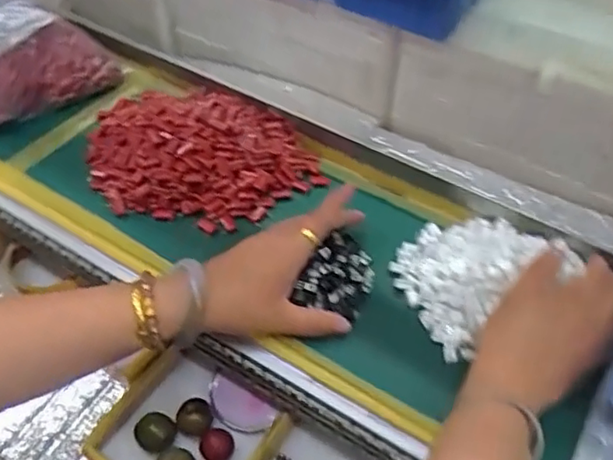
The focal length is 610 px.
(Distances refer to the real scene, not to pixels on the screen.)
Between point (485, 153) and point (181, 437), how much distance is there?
388 millimetres

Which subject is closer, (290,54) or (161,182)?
(161,182)

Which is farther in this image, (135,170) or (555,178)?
(555,178)

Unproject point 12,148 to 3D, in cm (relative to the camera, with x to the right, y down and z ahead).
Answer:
(-26.9, -7.4, 57.7)

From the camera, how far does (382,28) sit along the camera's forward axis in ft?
1.894

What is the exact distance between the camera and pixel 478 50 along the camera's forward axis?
54.5cm

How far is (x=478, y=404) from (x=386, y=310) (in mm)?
110

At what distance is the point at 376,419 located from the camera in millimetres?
409

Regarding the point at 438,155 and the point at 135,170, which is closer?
the point at 135,170

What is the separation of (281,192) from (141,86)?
213 millimetres

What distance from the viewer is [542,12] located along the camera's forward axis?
571 millimetres

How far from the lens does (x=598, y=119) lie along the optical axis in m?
0.509

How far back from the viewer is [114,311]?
0.417 metres

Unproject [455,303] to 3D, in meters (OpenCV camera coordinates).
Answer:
(0.110, 0.055, 0.442)

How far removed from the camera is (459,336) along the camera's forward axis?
0.429 m

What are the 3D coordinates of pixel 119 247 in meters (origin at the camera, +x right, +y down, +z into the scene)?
(-0.151, 0.015, 0.501)

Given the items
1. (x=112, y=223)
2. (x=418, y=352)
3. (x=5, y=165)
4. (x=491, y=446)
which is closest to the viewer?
(x=491, y=446)

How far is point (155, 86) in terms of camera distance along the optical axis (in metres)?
0.633

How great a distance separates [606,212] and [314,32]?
13.43 inches

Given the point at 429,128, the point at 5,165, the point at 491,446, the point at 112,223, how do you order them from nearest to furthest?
the point at 491,446, the point at 112,223, the point at 5,165, the point at 429,128

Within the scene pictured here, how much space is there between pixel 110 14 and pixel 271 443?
1.947ft

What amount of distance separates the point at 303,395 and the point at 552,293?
0.611ft

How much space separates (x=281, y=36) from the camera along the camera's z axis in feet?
2.157
